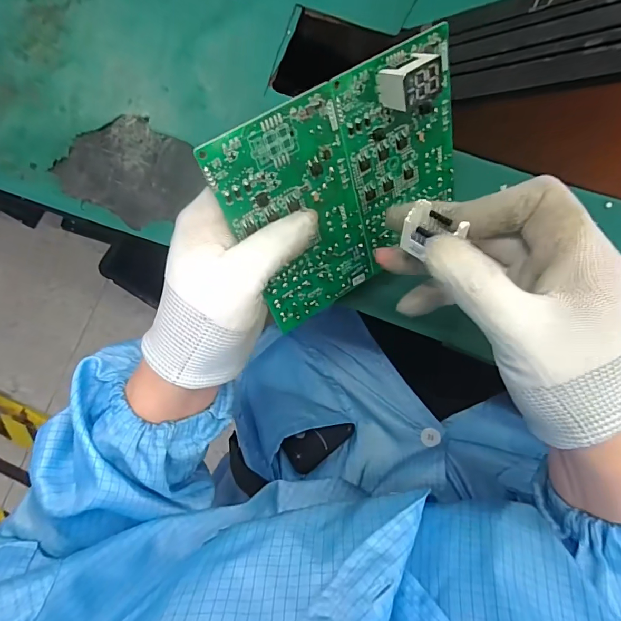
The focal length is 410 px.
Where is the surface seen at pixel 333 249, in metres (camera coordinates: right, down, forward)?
(0.015, -0.040, 0.268)

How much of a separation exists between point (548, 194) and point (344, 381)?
1.015 ft

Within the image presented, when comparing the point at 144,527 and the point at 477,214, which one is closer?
the point at 477,214

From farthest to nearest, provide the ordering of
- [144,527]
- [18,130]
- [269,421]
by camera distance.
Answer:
[269,421]
[18,130]
[144,527]

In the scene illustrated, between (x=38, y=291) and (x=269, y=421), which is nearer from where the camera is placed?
(x=269, y=421)

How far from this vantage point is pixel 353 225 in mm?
266

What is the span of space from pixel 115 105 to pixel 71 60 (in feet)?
0.209

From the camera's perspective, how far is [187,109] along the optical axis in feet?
1.139

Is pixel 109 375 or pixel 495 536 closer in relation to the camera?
pixel 495 536

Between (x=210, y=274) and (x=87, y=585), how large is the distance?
0.168 metres

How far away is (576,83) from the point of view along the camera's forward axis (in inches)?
9.18

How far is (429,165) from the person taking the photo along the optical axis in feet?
0.896

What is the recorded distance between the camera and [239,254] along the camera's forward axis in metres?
0.215

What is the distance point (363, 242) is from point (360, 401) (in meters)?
0.223

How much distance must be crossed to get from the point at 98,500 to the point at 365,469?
24.8cm

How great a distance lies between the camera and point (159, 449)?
9.09 inches

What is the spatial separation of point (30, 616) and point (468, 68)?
390 mm

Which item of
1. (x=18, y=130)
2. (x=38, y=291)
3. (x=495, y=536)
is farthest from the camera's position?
(x=38, y=291)

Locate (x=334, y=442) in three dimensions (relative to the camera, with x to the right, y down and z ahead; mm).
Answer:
(25, 136, 419)

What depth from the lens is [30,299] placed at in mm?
1117

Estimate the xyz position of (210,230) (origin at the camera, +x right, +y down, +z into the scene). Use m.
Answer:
(-0.053, -0.042, 0.216)

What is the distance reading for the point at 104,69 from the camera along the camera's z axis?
360 millimetres

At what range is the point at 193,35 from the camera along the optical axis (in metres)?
0.358
